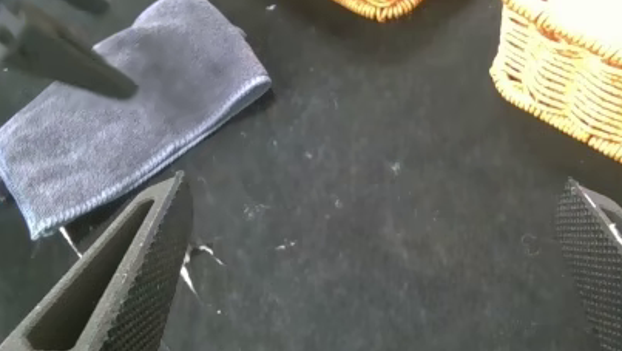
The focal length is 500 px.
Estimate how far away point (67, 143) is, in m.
0.311
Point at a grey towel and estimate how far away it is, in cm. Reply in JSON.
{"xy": [81, 147], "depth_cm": 30.9}
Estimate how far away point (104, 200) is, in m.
0.302
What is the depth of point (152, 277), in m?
0.103
